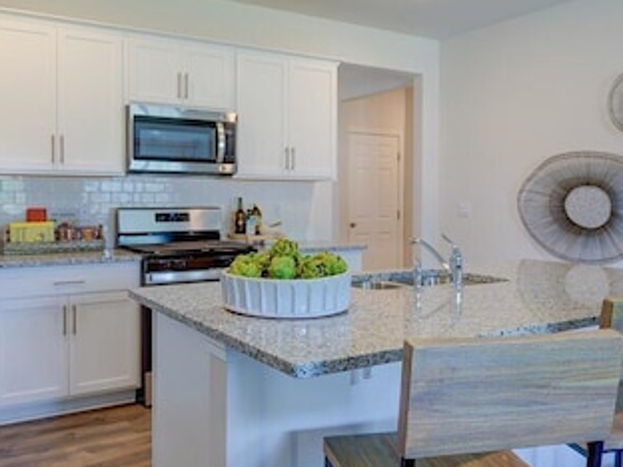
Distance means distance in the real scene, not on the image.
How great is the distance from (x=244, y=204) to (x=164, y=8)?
151 centimetres

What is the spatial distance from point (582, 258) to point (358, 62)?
2.29m

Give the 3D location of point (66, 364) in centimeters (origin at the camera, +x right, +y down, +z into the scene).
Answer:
(-133, 70, 308)

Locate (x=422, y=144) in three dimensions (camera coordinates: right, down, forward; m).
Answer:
(1.00, -0.82, 5.26)

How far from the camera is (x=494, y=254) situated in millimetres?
4859

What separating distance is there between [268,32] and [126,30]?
1.25 m

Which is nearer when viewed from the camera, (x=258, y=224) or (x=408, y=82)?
(x=258, y=224)

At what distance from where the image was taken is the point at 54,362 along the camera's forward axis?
3.05 meters

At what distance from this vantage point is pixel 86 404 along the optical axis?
128 inches

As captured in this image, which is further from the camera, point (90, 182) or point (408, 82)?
point (408, 82)

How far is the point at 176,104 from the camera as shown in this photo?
3.64m

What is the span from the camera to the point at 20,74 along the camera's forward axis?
3094 millimetres

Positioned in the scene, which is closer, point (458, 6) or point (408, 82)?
point (458, 6)

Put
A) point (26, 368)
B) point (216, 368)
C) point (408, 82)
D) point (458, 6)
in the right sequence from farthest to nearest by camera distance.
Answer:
point (408, 82), point (458, 6), point (26, 368), point (216, 368)

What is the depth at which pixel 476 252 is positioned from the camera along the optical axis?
5025mm

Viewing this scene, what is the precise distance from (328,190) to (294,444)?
131 inches

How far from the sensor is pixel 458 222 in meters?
5.16

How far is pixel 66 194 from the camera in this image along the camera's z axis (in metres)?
3.56

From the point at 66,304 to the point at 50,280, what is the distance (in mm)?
159

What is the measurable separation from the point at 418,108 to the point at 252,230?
6.87 feet

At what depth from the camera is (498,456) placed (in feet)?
4.79

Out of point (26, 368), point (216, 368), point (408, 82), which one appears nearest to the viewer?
point (216, 368)

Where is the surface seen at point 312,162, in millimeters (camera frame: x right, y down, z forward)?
(-3, -552, 4365)
